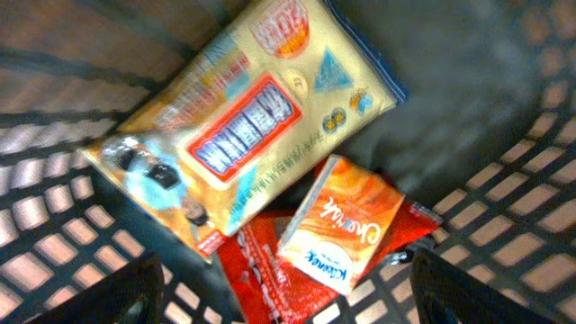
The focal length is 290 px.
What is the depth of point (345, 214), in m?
0.18
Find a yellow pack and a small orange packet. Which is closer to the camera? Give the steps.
Yellow pack: at (289, 82), depth ≈ 21.5 cm
Small orange packet: at (333, 237), depth ≈ 18.1 cm
Depths: 18.1 < 21.5
Answer: small orange packet
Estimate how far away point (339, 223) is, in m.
0.18
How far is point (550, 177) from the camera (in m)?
0.21
